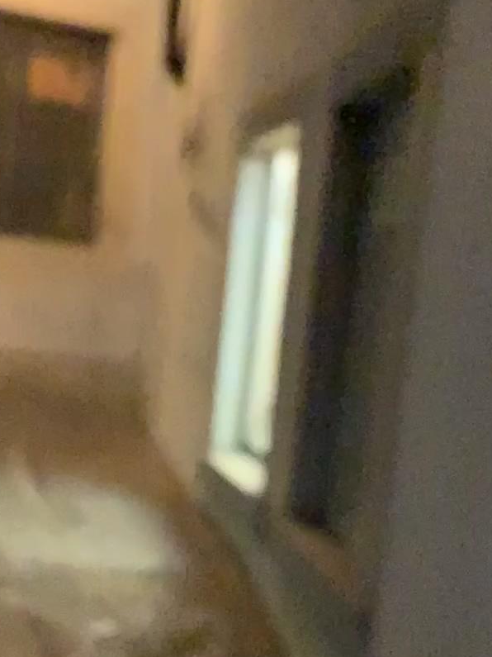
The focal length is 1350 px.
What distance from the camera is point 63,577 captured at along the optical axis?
4.33 m

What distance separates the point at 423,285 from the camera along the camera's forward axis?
2.77m

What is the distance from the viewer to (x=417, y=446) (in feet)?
8.88

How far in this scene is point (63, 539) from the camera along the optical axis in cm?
475

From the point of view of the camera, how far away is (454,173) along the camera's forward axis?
8.62 ft

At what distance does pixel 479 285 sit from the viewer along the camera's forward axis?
240cm

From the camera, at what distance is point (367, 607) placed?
296 cm
